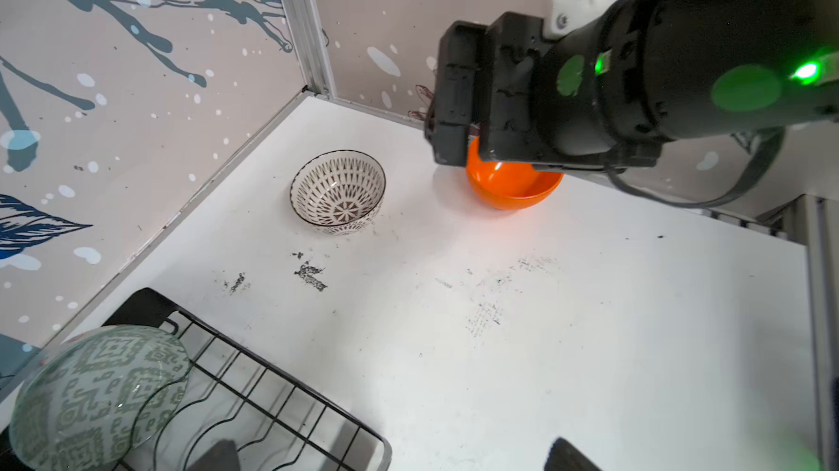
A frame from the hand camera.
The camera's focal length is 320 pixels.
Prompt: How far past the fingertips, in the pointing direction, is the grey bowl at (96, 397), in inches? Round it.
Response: Around 6 inches forward.

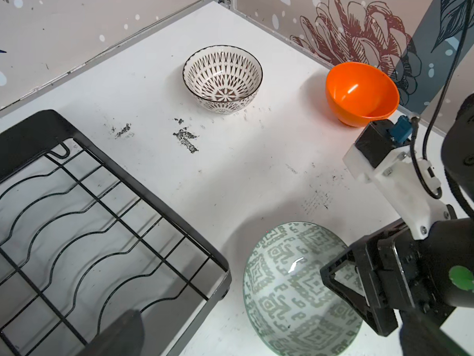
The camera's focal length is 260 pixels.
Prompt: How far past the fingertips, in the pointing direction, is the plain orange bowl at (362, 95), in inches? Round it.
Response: Around 15 inches forward.

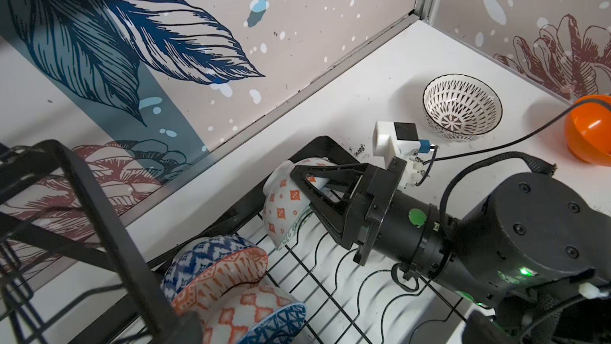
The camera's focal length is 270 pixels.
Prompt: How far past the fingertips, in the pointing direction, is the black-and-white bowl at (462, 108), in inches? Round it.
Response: Around 15 inches forward.

